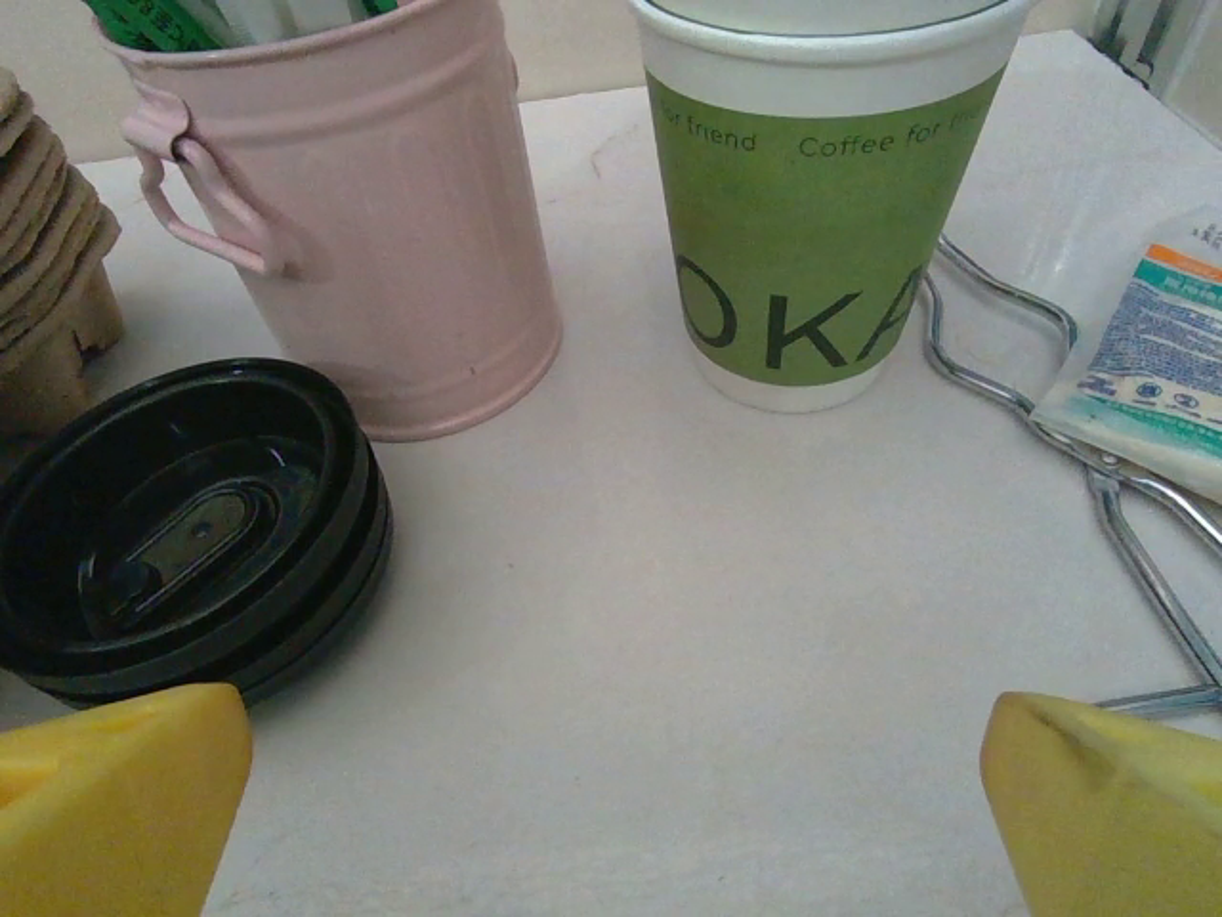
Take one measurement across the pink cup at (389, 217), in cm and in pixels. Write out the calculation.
Actual size ≈ 8.7 cm
Opposite edges: (204, 251), (533, 191)
Size in the image = √((533 - 204)² + (251 - 191)²) = 334 px
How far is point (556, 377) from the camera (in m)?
0.244
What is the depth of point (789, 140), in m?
0.152
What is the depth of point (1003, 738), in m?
0.091
